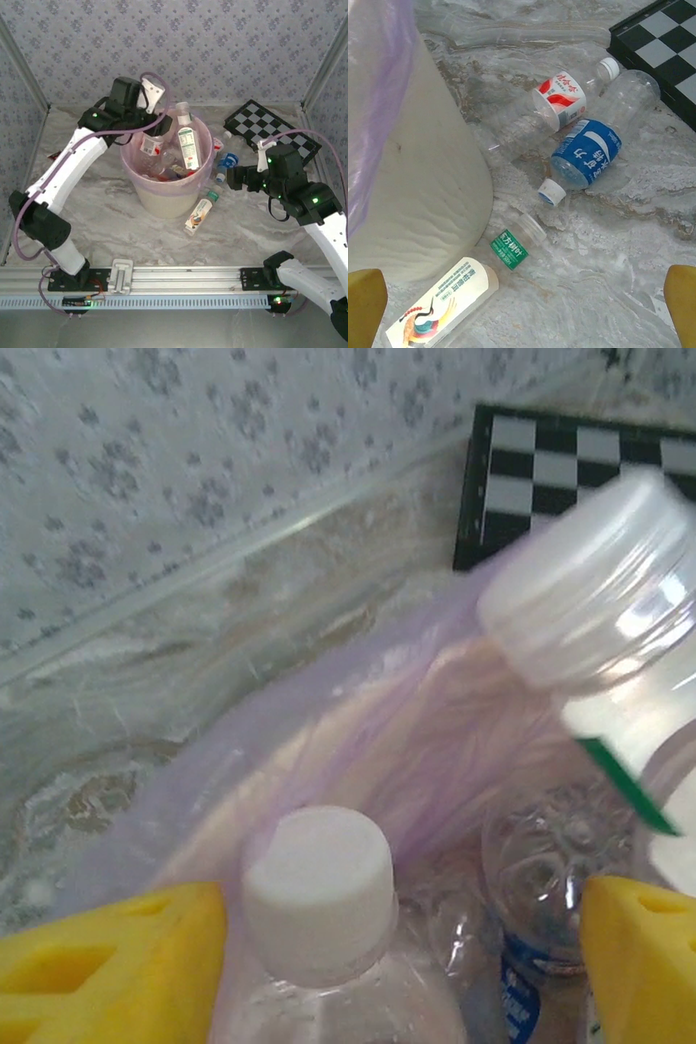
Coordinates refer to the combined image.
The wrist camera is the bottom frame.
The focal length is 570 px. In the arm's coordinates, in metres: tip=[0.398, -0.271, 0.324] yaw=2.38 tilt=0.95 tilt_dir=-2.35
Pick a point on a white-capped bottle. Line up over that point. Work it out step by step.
White-capped bottle: at (318, 887)
Where the gripper would land: (398, 922)
Error right in the image ≈ -0.015 m
Error up in the image ≈ 0.005 m
Image right, in the arm's axes = (cos(yaw), sin(yaw)) = (cos(2.38), sin(2.38)) = (-0.724, 0.690)
Image up, in the arm's axes = (-sin(yaw), cos(yaw)) = (-0.690, -0.724)
Move = error right × image right + error up × image up = -0.015 × (-0.724, 0.690) + 0.005 × (-0.690, -0.724) = (0.007, -0.014) m
Target = tip + move = (0.398, -0.271) + (0.007, -0.014) = (0.405, -0.285) m
Length of the move = √(0.007² + (-0.014)²) = 0.016 m
Lined up to begin with (within 0.02 m)? 0.016 < 0.02, so yes
